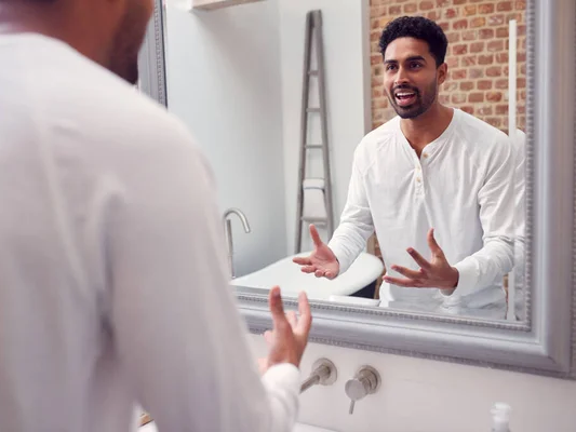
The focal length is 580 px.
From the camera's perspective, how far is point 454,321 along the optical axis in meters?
1.09

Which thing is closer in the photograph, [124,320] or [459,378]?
[124,320]

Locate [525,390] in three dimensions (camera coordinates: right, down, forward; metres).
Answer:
(0.43, 0.32, 1.05)

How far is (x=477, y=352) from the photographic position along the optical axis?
105cm

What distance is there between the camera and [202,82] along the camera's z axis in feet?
4.68

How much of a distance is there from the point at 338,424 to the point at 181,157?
0.93 m

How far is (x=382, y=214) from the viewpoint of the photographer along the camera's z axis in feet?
3.90

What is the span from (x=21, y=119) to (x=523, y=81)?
823mm

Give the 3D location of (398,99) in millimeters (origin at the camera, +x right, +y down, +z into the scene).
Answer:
(220, -231, 1145)

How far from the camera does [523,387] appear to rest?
1.05 m

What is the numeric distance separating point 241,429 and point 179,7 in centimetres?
116

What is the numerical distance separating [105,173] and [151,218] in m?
0.05

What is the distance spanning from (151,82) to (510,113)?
0.87m

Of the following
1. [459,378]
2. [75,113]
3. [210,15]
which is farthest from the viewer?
[210,15]

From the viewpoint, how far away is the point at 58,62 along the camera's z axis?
0.49 metres

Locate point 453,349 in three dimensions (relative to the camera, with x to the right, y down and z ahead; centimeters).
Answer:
(31, 25, 107)

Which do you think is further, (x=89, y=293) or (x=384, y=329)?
(x=384, y=329)

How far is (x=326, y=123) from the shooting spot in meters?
1.24

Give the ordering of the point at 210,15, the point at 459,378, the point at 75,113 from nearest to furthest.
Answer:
the point at 75,113
the point at 459,378
the point at 210,15

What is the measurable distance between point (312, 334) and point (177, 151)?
811 mm

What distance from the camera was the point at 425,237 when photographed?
3.73 feet

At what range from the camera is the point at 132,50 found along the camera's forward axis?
0.60 m
